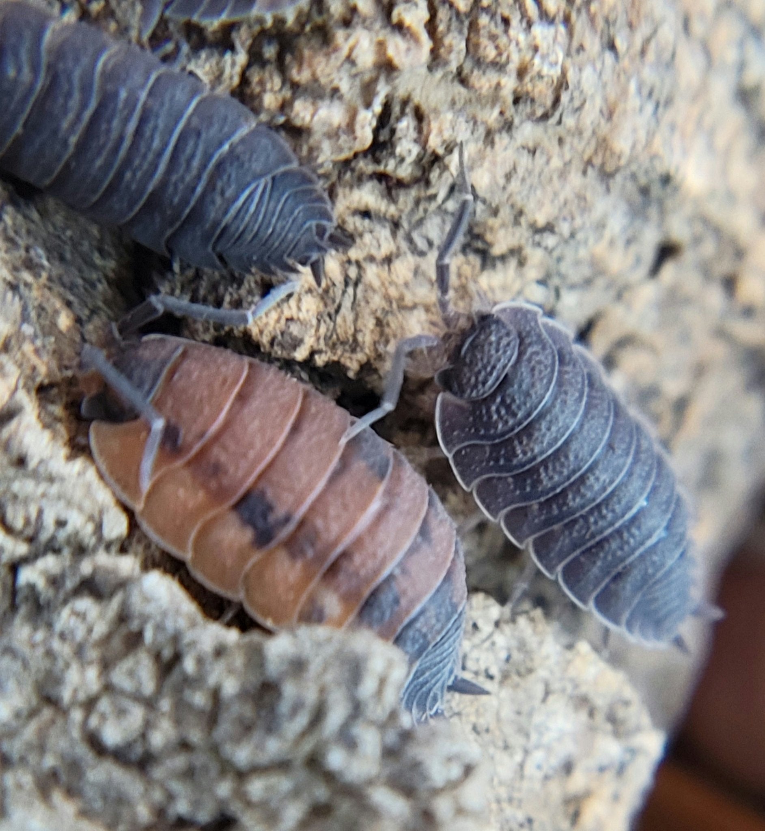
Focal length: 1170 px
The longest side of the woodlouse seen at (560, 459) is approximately 0.013 m.
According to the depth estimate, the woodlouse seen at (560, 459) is 0.033 m from the camera.
